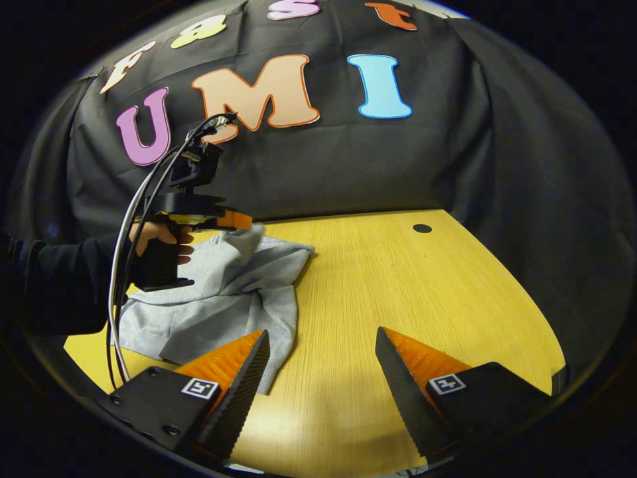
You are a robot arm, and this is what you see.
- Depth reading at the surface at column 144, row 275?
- 0.190 m
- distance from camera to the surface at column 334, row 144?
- 0.575 m
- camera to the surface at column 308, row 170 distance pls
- 0.619 m
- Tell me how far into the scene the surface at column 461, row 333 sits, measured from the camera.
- 0.239 m
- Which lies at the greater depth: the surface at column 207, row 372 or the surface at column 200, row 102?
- the surface at column 200, row 102
